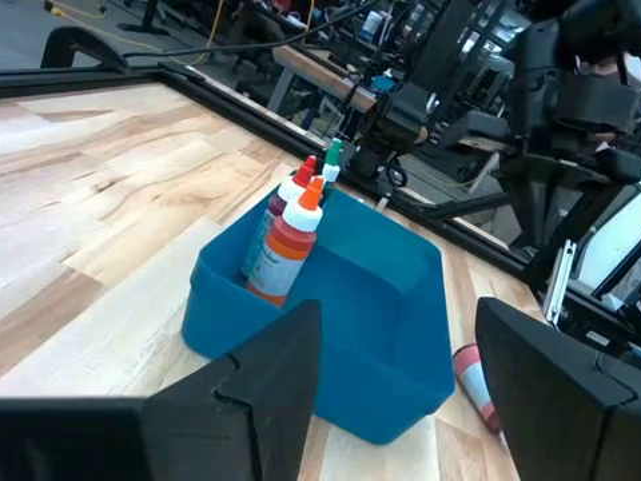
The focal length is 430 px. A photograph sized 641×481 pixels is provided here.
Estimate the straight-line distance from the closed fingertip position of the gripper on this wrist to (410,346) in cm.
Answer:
29.2

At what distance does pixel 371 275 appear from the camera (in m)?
0.503

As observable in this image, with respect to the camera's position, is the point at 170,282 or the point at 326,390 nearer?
the point at 326,390

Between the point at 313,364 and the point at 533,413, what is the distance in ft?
0.147

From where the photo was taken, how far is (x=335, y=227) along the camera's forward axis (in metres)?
0.499

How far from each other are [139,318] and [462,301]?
1.359ft

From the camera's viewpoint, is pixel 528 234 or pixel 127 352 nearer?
pixel 127 352

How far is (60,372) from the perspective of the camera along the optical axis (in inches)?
9.74

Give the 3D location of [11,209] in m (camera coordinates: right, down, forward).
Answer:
(-0.224, -0.023, 0.336)

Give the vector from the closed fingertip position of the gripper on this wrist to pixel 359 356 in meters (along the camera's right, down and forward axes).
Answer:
(0.003, 0.050, 0.152)

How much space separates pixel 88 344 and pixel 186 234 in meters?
0.155

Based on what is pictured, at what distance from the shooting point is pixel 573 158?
348mm

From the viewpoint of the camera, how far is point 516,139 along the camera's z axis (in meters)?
0.358

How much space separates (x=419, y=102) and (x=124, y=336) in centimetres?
54.1

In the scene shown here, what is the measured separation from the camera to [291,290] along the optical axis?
41.1 centimetres

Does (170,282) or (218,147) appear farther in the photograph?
(218,147)

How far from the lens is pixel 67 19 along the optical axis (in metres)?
3.389

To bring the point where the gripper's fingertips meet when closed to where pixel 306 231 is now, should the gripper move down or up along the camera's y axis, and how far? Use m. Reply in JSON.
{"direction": "up", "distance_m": 0.026}

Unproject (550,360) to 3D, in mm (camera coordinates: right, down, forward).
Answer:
(38, 20, 68)

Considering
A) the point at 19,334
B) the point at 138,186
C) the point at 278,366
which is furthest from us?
the point at 138,186

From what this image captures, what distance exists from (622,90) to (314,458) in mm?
346

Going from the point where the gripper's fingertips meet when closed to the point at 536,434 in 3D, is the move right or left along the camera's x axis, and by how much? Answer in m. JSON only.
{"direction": "right", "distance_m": 0.017}

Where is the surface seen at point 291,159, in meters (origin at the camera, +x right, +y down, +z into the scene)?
(-0.044, -0.131, 0.713)

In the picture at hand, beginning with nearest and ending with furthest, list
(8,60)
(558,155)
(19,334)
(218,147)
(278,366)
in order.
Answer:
(278,366), (19,334), (558,155), (218,147), (8,60)

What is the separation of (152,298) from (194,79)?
56.4 centimetres

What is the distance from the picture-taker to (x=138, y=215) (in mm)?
400

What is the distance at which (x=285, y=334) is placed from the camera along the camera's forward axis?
8.4 centimetres
